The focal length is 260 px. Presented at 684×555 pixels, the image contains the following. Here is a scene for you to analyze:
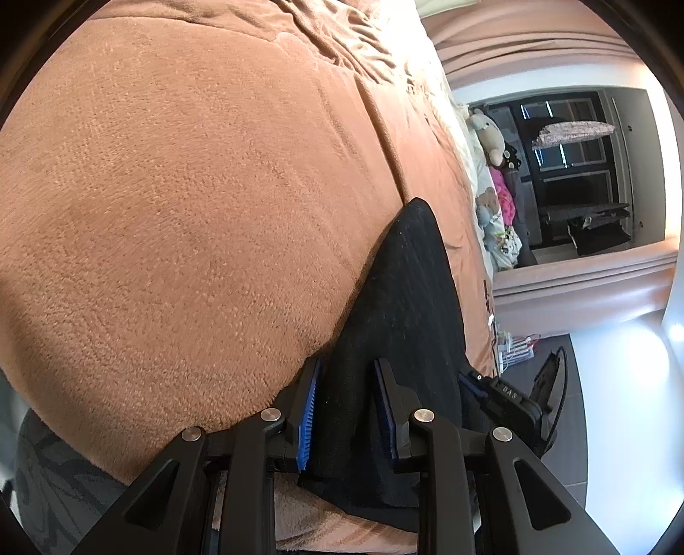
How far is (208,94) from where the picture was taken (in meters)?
0.084

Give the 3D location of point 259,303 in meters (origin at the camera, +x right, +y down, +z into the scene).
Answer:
(-0.032, 0.003, 0.101)

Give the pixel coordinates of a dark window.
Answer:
[568,170]

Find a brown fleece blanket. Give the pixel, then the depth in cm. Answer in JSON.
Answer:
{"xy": [192, 192], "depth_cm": 8.0}

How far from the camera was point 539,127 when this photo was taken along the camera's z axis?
143.8cm

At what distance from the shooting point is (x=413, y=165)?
348 mm

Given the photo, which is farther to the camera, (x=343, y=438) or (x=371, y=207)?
(x=371, y=207)

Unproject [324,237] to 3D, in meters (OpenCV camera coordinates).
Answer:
(-0.010, -0.033, 0.143)

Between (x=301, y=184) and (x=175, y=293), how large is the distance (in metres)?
0.090

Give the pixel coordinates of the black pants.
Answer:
[406,299]

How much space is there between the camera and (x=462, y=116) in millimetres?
1118

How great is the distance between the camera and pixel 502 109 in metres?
1.533

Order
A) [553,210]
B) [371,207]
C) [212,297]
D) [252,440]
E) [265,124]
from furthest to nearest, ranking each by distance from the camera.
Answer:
[553,210], [371,207], [265,124], [212,297], [252,440]

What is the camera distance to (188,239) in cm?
7.9

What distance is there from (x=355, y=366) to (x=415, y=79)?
0.783 m

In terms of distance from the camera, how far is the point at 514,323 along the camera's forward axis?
168.6 cm

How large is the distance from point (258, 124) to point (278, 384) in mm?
126

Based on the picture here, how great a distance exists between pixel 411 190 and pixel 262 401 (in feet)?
0.978

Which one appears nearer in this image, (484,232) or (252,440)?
(252,440)

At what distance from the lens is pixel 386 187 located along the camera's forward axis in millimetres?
236
